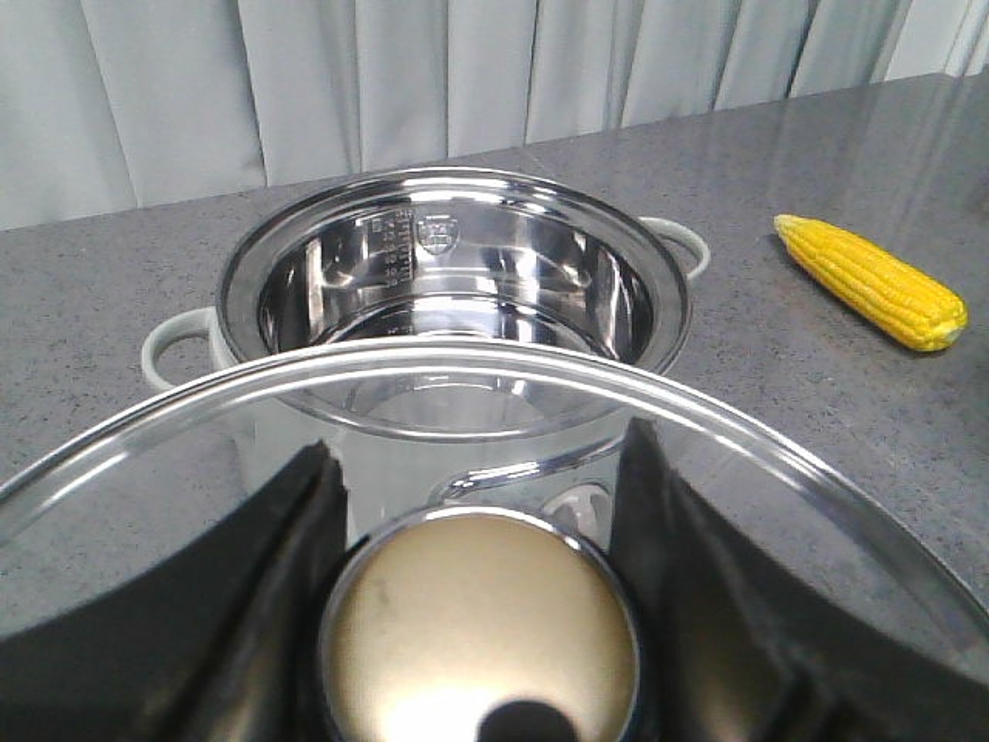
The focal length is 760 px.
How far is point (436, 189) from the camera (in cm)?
46.8
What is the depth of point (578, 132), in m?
0.870
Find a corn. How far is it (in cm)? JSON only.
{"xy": [898, 297], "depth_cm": 56.1}
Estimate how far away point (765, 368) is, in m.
0.548
